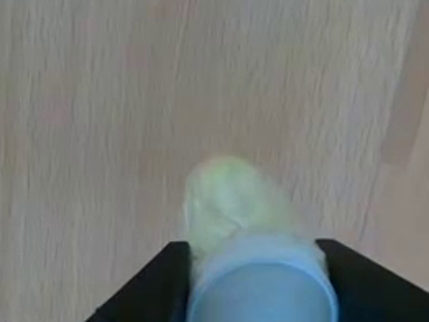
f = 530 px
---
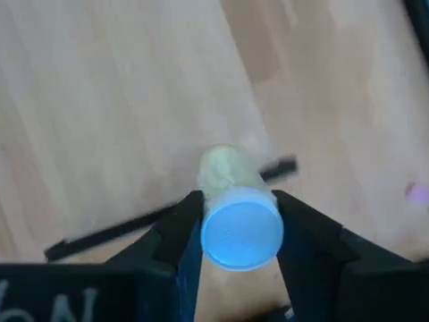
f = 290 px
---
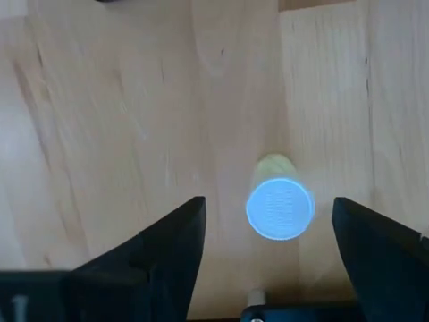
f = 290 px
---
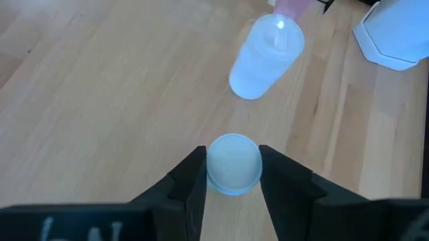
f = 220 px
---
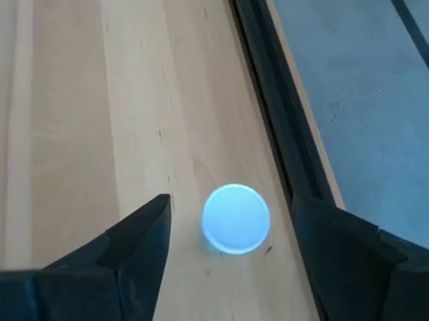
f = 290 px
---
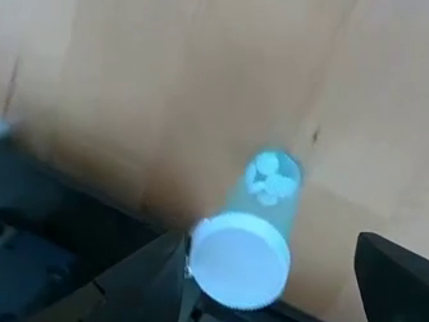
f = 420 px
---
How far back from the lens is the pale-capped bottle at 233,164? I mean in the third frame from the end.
Around 3.8 in.
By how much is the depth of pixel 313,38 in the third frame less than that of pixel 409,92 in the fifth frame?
45.6 in.
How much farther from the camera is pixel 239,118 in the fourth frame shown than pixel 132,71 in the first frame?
1.1 in.
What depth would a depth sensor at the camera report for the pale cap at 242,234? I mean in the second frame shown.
Around 3.5 in.
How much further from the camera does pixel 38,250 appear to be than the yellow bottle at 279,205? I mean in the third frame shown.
Around 3.7 in.
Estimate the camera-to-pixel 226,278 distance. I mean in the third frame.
Around 7.6 in.
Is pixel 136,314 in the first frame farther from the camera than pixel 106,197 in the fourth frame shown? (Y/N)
N.
